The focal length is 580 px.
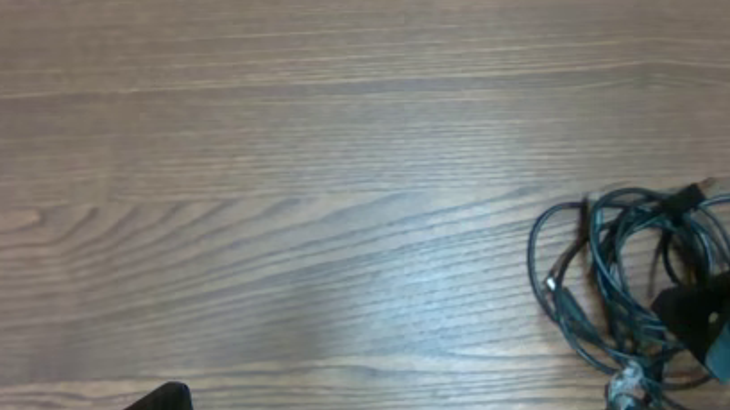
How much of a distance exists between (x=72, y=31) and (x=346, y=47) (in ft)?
0.70

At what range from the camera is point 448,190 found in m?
0.45

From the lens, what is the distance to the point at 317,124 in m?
0.46

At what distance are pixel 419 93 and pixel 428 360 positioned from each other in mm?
206

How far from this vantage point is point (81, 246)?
1.418ft

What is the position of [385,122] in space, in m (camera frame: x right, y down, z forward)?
(0.017, -0.064, 0.458)

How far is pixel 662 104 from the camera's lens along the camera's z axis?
46.6cm

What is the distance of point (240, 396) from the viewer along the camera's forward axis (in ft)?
1.34

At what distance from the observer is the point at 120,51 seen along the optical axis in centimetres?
46.8

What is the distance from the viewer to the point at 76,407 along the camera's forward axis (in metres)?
0.41

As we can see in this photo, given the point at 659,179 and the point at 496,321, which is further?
the point at 659,179

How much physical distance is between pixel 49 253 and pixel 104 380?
0.328 ft

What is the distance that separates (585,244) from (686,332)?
150mm

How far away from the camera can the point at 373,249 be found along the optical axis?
1.426 feet

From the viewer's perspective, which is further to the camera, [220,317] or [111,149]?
[111,149]

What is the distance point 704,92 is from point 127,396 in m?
0.51

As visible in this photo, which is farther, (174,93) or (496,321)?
(174,93)

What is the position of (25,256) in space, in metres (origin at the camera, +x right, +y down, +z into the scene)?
(-0.241, 0.037, 0.430)

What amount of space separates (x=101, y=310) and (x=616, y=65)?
0.44m

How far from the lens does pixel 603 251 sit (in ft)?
1.42

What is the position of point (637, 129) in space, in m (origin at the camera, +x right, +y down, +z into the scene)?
(0.223, -0.061, 0.460)
